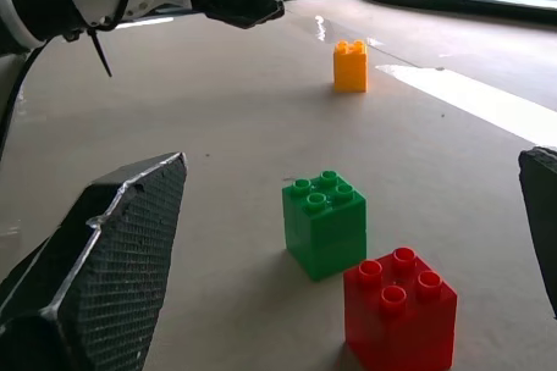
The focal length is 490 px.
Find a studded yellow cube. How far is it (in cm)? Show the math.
Pixel: (351, 64)
Endpoints: (350, 43), (350, 93)
Apparent span = 93 - 43 = 50 px
Actual span: about 4.6 cm
Distance = focal length * actual span / apparent span = 490 * 4.6 / 50 = 45.1 cm
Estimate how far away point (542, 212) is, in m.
0.090
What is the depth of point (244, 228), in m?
0.275
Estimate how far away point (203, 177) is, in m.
0.325
